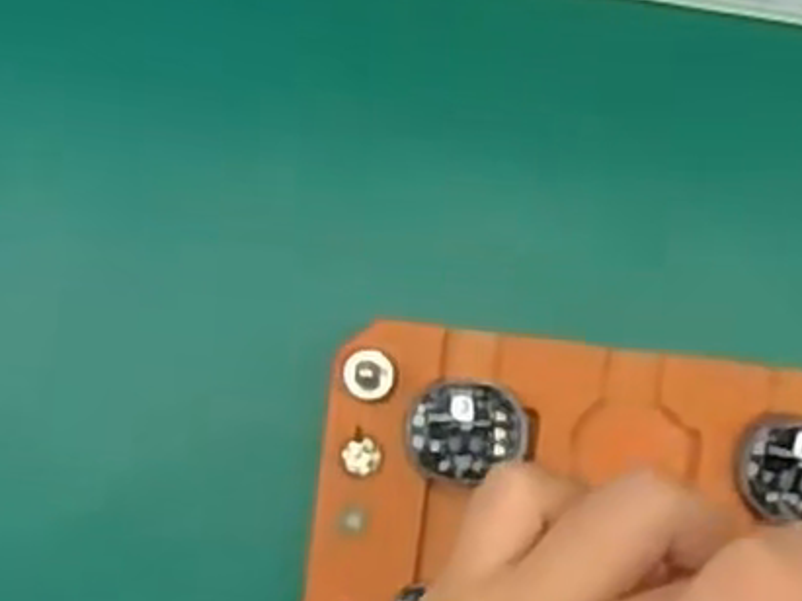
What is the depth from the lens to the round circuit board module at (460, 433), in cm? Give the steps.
Edge pixels: (405, 433), (530, 433)
Actual size across the view ~ 3.0 cm
Apparent size = 530 - 405 = 125 px
Focal length ~ 1430 px
Depth = focal length * actual size / apparent size = 1430 * 3.0 / 125 = 34.3 cm
